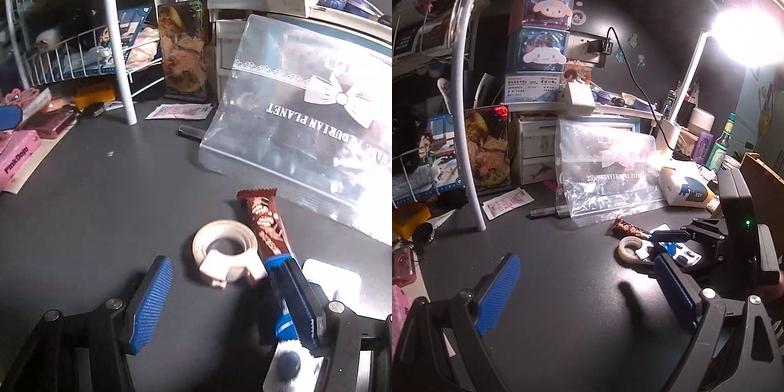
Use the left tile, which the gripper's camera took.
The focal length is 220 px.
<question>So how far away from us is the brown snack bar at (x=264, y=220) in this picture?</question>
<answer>0.145 m.</answer>
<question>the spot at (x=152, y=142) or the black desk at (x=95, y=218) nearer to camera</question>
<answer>The black desk at (x=95, y=218).</answer>
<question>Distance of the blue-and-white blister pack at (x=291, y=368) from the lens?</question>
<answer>0.087 m.</answer>
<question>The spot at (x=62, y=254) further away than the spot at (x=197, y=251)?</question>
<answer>Yes.</answer>
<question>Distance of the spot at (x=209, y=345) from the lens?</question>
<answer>0.109 m.</answer>
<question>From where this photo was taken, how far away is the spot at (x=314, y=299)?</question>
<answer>0.072 m.</answer>
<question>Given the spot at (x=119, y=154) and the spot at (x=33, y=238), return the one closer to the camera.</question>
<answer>The spot at (x=33, y=238).</answer>
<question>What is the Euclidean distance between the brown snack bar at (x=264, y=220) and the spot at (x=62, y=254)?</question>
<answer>0.164 m.</answer>
